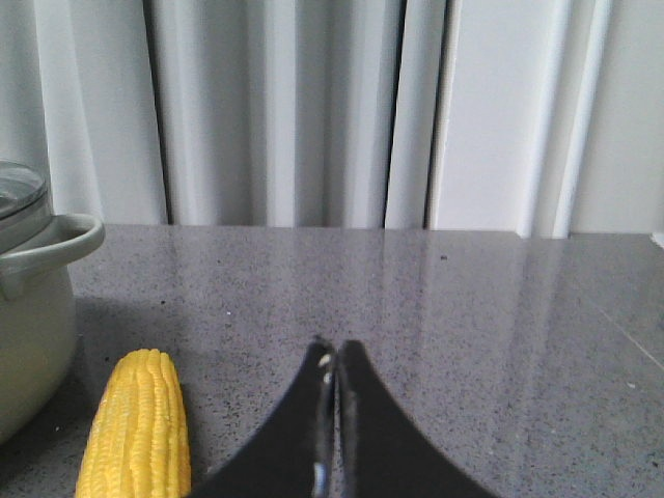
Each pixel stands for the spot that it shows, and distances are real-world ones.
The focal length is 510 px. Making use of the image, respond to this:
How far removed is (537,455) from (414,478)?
285 millimetres

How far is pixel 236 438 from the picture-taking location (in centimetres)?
31.2

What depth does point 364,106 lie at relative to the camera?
66.4cm

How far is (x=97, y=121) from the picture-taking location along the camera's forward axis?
0.64 metres

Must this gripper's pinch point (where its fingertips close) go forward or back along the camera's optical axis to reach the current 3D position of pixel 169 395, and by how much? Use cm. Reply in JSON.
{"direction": "forward", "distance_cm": 17.1}

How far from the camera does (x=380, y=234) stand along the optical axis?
2.223 feet

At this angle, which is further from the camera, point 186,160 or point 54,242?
point 186,160

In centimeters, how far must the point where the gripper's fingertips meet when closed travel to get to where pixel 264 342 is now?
31.0

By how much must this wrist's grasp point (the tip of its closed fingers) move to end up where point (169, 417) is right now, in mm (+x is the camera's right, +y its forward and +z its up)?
(-88, 151, -62)

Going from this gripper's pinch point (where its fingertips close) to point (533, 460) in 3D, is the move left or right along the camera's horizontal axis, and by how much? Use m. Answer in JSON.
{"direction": "right", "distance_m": 0.117}

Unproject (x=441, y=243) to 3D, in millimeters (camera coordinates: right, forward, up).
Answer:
(135, 653, -6)

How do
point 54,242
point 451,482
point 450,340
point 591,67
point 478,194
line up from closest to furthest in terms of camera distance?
point 451,482
point 54,242
point 450,340
point 591,67
point 478,194

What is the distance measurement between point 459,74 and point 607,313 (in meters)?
0.33

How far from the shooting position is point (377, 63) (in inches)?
25.17

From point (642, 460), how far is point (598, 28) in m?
0.50

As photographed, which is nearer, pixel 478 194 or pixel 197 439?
pixel 197 439

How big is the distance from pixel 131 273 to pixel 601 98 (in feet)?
1.96

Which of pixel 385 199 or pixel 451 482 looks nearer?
pixel 451 482

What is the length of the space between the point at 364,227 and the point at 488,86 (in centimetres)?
24.2

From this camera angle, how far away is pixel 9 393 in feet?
0.90

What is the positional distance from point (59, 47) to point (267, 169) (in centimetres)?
28.3

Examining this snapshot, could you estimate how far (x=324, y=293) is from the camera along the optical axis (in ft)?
1.66

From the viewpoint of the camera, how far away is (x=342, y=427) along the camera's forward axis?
8.4 cm

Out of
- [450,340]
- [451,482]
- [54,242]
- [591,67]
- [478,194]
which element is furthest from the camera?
[478,194]

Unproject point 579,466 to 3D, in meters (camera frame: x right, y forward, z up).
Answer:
(0.142, 0.300, -0.133)

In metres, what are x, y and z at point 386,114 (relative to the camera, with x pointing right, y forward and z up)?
(0.066, 0.667, 0.162)

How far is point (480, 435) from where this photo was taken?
0.32 metres
